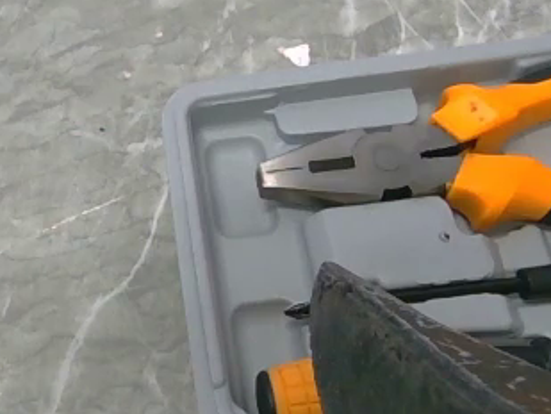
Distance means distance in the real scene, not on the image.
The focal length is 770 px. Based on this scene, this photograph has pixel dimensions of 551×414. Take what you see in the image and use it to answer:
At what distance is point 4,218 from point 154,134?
60mm

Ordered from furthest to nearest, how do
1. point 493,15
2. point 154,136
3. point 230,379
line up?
point 493,15, point 154,136, point 230,379

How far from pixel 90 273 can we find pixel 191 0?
121 millimetres

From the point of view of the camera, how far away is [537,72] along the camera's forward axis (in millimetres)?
265

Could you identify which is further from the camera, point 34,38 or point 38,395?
point 34,38

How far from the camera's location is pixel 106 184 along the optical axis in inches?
10.15

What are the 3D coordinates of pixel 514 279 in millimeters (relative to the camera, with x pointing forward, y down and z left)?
(232, 20, -64)

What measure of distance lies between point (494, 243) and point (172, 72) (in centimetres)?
12.4

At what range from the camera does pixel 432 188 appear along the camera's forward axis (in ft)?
0.79

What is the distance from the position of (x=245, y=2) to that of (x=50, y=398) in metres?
0.17

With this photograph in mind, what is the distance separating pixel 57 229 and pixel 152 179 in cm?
3.6

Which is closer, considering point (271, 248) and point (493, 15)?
point (271, 248)

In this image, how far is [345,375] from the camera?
131mm

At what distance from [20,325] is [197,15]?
0.454ft

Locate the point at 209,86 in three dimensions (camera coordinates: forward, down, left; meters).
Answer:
(0.252, -0.039, 0.022)

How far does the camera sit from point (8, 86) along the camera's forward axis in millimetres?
276

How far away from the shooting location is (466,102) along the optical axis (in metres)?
0.25

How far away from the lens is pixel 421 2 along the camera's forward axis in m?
0.31

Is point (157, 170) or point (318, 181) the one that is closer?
point (318, 181)

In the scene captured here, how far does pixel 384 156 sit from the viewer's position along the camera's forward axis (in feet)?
0.80

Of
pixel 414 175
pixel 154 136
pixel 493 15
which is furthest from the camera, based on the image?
pixel 493 15

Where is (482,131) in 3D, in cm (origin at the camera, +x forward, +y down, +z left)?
(24.8, -2.3, -6.0)

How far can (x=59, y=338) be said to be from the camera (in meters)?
0.23
